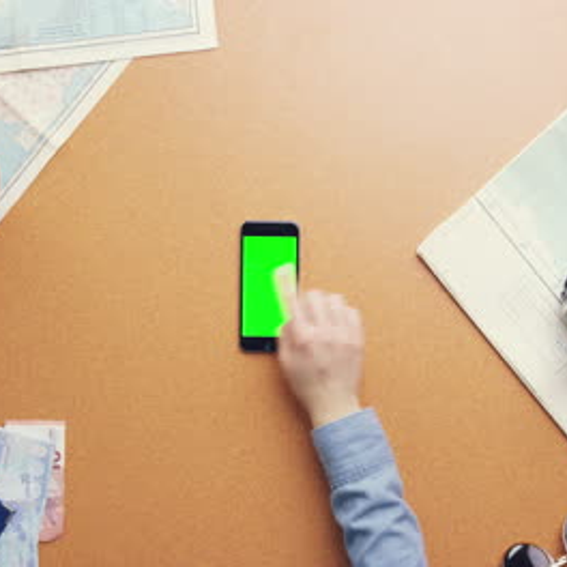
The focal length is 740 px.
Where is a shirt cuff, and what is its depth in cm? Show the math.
Position in the image: (353, 447)
Opposite edges: (321, 460), (385, 437)
Apparent span = sqrt((385 - 321)^2 + (460 - 437)^2) = 68 px
Real span ≈ 6.9 cm
Distance = focal length * real span / apparent span = 740 * 6.9 / 68 = 75.1 cm
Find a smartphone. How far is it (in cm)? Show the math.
Position in the image: (260, 282)
Opposite edges: (254, 351), (271, 222)
Apparent span = sqrt((271 - 254)^2 + (351 - 222)^2) = 130 px
Real span ≈ 14.0 cm
Distance = focal length * real span / apparent span = 740 * 14.0 / 130 = 79.7 cm
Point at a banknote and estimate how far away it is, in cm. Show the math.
Position in the image: (56, 473)
Opposite edges: (39, 422), (59, 535)
Apparent span = sqrt((59 - 39)^2 + (535 - 422)^2) = 115 px
Real span ≈ 12.2 cm
Distance = focal length * real span / apparent span = 740 * 12.2 / 115 = 78.5 cm
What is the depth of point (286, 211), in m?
0.81
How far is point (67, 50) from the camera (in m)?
0.82
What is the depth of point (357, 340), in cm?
78.1
